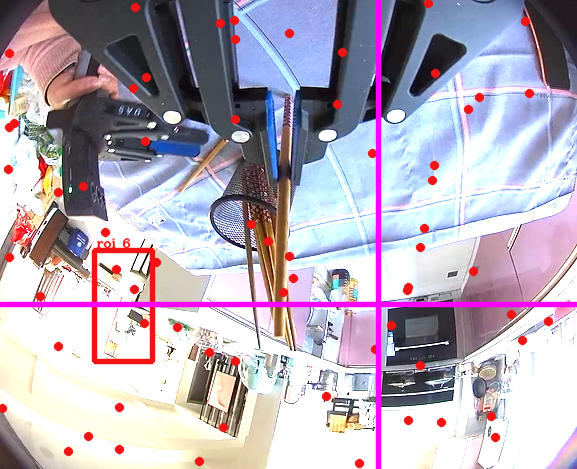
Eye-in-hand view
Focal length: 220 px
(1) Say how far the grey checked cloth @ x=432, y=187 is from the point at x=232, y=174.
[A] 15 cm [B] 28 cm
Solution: [B] 28 cm
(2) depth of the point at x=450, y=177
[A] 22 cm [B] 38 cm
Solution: [A] 22 cm
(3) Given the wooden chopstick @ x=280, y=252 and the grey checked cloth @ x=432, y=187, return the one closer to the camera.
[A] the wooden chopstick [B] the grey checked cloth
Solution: [A] the wooden chopstick
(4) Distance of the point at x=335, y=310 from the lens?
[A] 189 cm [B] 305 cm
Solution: [A] 189 cm
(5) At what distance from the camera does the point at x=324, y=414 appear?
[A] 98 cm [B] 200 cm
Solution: [B] 200 cm
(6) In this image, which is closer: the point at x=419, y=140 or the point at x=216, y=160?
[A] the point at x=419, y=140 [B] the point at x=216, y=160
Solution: [A] the point at x=419, y=140
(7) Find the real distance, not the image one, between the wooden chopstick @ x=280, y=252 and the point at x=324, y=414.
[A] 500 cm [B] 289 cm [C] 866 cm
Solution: [B] 289 cm
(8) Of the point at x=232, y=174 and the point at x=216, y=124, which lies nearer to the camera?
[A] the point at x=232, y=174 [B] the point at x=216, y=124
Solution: [B] the point at x=216, y=124
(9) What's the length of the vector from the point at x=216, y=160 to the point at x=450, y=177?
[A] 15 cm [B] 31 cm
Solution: [B] 31 cm
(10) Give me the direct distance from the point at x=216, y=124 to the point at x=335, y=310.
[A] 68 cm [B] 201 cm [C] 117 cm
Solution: [B] 201 cm
